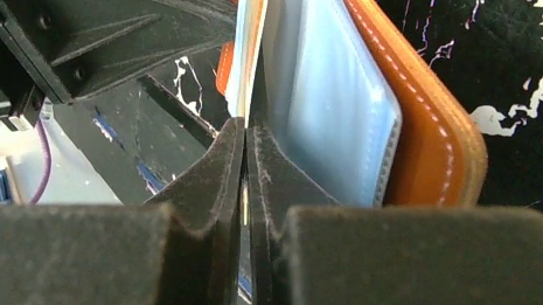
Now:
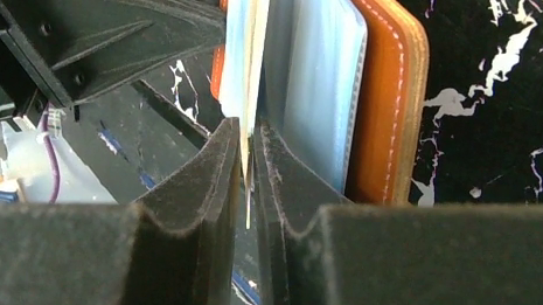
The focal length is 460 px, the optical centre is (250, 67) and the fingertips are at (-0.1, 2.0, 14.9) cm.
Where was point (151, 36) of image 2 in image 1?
[158, 31]
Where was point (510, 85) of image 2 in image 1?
out of view
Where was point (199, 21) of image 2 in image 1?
[210, 16]
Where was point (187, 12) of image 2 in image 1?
[198, 6]
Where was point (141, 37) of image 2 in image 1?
[148, 32]
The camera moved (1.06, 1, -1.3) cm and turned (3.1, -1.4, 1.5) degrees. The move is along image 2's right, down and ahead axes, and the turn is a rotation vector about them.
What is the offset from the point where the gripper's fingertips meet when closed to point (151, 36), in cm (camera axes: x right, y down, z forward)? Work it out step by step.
Match in image 1: (158, 31)
Lens distortion: small
Corrected for the turn = (158, 31) rotated by (-3.1, 1.4, -1.5) degrees = (169, 58)
Parallax in y = 58 − 36 = 22 px
Pixels from centre = 58 − 67 = -9 px
Depth = (focal length × move down − pixels from centre × move ahead) / parallax = (460 × 1 − (-9) × (-1.3)) / 22 = (460 − 11.7) / 22 = 448.3 / 22 = 20.4 cm
Right of the camera = (x − centre x) × depth / focal length = (151 − 250) × 20.4 / 460 = -4.4 cm
Down from the camera = (y − centre y) × depth / focal length = (36 − 67) × 20.4 / 460 = -1.4 cm
From the fingertips = (right, down, depth) − fingertips = (-4.4, -1.4, 20.4) − (-0.1, 2.0, 14.9) = (-4.3, -3.4, 5.5) cm
Between the fingers? no
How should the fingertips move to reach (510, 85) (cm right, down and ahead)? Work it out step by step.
Match in image 1: out of view, so can't triangulate
Depth ≈ 13.2 cm
Right of the camera = (x − centre x) × depth / focal length = (510 − 250) × 13.2 / 460 = 7.5 cm
Down from the camera = (y − centre y) × depth / focal length = (85 − 67) × 13.2 / 460 = 0.5 cm
From the fingertips = (right, down, depth) − fingertips = (7.5, 0.5, 13.2) − (-0.1, 2.0, 14.9) = (7.6, -1.5, -1.7) cm
Between the fingers? no
